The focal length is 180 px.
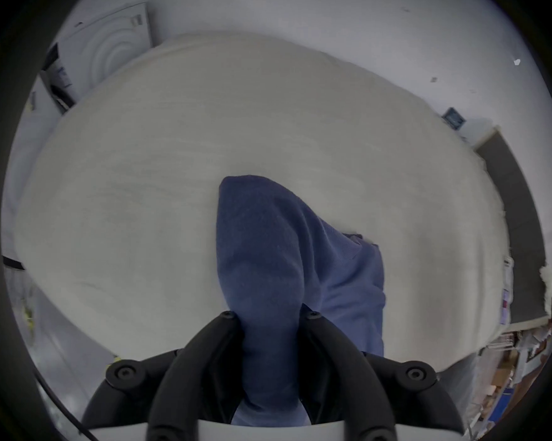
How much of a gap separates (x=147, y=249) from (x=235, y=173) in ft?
0.503

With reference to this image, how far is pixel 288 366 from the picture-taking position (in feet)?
0.236

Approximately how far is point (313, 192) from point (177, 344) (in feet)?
0.868

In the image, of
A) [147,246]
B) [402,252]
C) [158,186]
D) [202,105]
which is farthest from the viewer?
[202,105]

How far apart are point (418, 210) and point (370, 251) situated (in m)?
0.178

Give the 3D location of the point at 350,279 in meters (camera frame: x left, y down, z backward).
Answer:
(-0.092, 0.072, -0.198)

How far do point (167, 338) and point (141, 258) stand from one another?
0.102 m

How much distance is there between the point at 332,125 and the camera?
0.308m

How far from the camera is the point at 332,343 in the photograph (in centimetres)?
6.2

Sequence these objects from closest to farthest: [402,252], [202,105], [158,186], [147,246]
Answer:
[147,246], [158,186], [402,252], [202,105]

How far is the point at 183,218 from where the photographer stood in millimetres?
201

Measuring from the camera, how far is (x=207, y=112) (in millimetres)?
268

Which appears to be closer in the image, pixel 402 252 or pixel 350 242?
pixel 350 242

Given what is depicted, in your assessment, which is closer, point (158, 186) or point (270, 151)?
point (158, 186)

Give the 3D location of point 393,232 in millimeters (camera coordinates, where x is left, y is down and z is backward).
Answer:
(-193, 18, -249)

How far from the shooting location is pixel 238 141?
25.3 cm

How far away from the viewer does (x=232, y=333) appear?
7.6cm

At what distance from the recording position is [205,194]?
0.216m

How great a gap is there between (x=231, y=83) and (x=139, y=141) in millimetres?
232

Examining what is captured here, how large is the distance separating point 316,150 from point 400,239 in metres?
0.203

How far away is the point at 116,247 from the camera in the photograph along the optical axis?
0.558 ft

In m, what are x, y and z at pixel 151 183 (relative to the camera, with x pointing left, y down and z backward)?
(0.176, -0.055, -0.207)

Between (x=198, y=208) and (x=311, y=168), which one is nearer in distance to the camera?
(x=198, y=208)
